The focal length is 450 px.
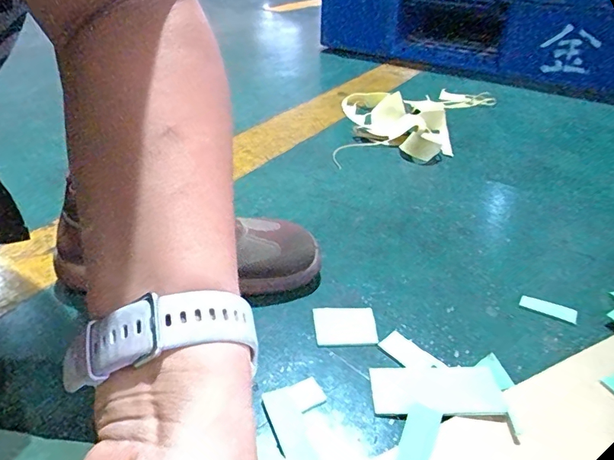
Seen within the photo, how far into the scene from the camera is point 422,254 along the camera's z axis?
50.3cm

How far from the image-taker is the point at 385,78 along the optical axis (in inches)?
42.02

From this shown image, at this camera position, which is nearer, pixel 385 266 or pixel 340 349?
pixel 340 349

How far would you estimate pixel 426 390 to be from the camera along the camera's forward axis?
1.132 feet

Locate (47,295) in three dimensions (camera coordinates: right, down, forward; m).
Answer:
(-0.250, 0.064, 0.435)

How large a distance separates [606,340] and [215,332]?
1.224ft

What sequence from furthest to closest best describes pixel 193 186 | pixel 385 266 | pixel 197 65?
pixel 385 266
pixel 197 65
pixel 193 186

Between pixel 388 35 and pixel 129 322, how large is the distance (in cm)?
117.1

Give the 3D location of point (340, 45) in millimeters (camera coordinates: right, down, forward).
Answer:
(97, -531, 1295)

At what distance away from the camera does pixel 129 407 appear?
0.154 meters

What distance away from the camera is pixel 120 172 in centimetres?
19.2

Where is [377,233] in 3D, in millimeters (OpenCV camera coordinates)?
(84, 4, 534)

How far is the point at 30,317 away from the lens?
0.415m

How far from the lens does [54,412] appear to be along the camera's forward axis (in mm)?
335

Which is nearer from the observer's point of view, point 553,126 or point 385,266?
point 385,266

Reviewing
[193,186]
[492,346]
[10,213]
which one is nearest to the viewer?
[193,186]

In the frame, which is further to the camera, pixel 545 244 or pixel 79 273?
pixel 545 244

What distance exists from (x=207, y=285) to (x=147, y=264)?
2.5cm

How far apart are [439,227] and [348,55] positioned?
0.855 metres

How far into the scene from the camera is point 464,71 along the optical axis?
1.091 m

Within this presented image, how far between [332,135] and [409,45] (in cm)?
51.4

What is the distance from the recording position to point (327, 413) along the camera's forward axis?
0.335 m

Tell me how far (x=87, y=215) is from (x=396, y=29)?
3.619ft
